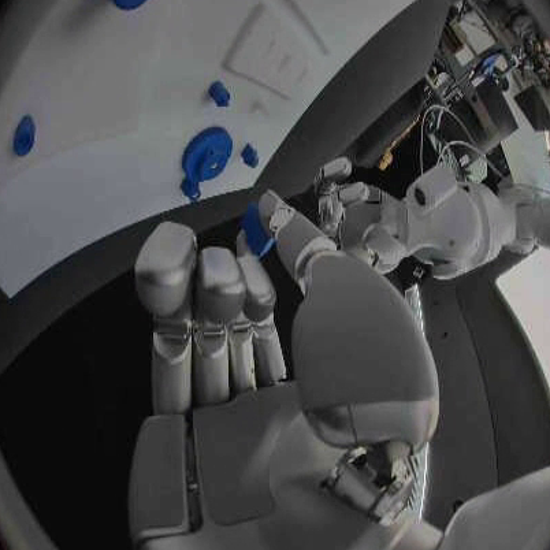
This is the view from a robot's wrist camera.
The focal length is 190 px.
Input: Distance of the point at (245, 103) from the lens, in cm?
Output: Maybe 15.4 cm.
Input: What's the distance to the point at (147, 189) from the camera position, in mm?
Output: Around 156 mm.
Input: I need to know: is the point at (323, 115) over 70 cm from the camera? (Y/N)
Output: N.
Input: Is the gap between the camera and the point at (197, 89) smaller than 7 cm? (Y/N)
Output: N.
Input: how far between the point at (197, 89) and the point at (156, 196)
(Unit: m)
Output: Close to 0.107 m.
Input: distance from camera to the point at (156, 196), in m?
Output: Roughly 0.175 m from the viewpoint.
